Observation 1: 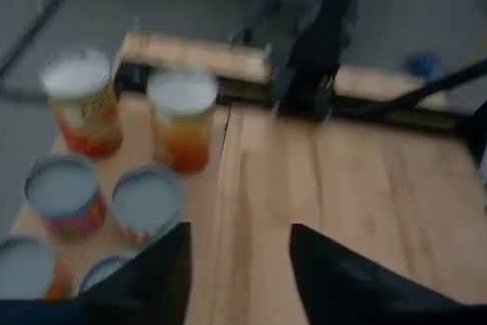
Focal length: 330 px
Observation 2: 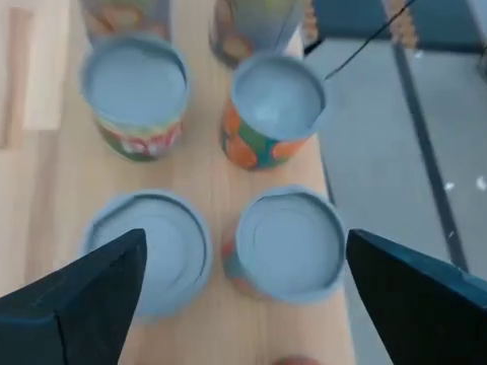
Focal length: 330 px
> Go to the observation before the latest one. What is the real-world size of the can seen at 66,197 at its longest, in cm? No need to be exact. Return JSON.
{"result_cm": 8}
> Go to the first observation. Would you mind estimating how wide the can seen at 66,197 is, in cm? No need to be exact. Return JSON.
{"result_cm": 6}
